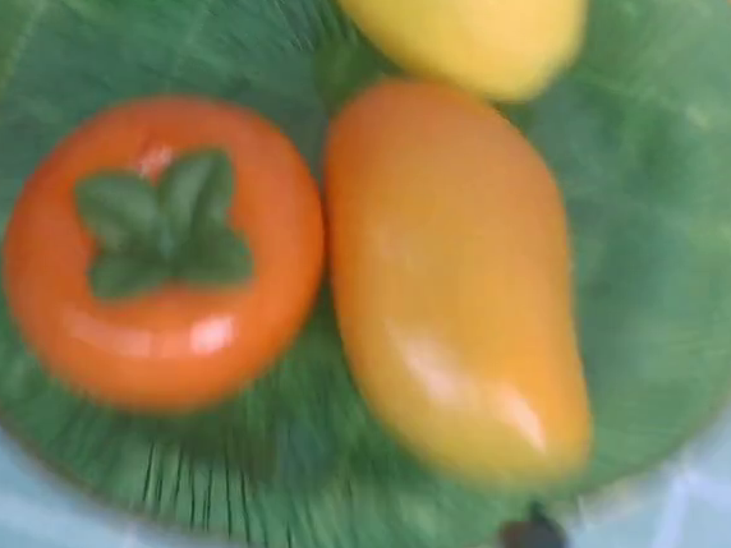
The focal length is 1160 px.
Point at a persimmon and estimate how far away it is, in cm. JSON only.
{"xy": [162, 247], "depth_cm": 30.0}
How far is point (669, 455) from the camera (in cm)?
31.5
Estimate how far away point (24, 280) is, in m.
0.31
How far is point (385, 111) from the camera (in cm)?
31.7
